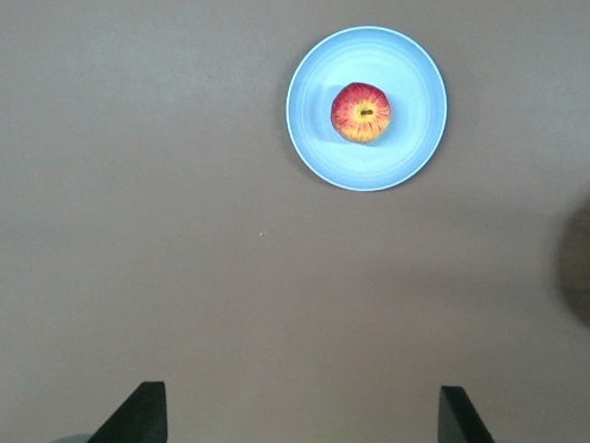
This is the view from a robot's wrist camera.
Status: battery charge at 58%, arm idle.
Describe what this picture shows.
A red and yellow apple sits on a light blue plate on a plain grey-brown surface, with two dark gripper fingers at the bottom edge and a blurry dark brown shape at the right.
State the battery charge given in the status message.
The battery charge is 58%.
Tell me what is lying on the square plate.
The plate is round; an apple is on it.
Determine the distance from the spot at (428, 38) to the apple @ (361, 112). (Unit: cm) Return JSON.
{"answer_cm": 14.2}
